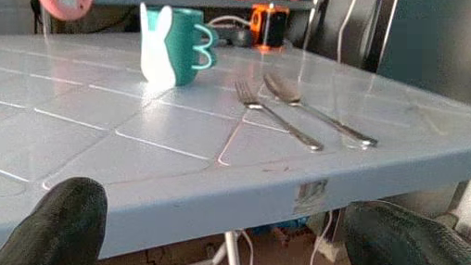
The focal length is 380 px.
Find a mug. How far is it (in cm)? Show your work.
Position in the image: (175, 53)
Endpoints: (178, 8), (178, 85)
Span in the image = 85 − 8 = 77 px
Actual span ≈ 9.6 cm
Depth = focal length × actual span ÷ span in the image = 380 × 9.6 ÷ 77 = 47.4 cm
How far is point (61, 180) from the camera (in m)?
0.281
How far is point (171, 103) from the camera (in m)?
0.460
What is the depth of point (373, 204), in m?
0.093
